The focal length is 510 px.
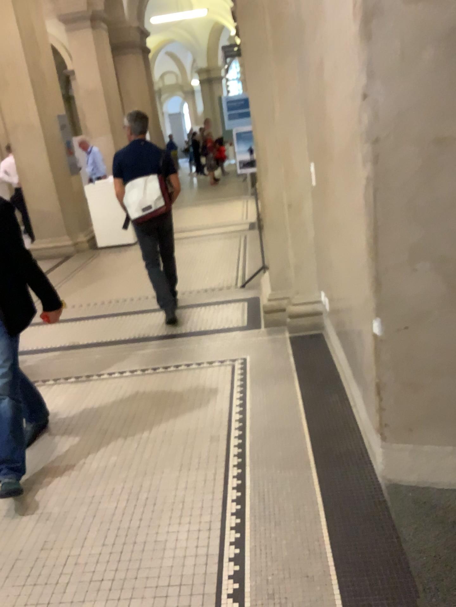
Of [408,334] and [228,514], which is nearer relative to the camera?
[408,334]

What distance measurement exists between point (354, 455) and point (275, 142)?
224 centimetres

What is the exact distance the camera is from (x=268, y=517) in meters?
2.08

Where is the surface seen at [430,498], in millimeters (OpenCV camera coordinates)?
(810, 792, 2053)

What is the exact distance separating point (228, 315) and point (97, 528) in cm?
247

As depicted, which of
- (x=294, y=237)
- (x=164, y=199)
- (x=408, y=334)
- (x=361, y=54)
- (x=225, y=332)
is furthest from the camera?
(x=164, y=199)

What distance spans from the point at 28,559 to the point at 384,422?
1.55 m

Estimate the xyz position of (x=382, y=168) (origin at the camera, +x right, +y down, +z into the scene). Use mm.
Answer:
(533, -464, 1769)

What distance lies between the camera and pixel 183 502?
7.33 ft

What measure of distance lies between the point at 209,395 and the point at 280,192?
1617 mm

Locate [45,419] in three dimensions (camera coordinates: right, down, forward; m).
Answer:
(-0.98, 0.63, 2.70)

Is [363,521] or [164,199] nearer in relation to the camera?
[363,521]

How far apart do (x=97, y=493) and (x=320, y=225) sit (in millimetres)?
2075

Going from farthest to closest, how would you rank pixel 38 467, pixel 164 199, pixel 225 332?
pixel 164 199, pixel 225 332, pixel 38 467

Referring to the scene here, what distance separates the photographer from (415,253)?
1835mm

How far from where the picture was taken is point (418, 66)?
163cm

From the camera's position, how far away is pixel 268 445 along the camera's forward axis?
2.55 meters

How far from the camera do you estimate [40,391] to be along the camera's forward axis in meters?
3.47

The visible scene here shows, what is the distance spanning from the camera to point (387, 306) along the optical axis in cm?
193

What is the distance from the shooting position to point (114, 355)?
3.89 m

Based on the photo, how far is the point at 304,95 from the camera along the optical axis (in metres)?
2.90

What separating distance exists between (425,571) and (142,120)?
3.76 m

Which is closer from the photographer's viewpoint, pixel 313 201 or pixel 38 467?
pixel 38 467
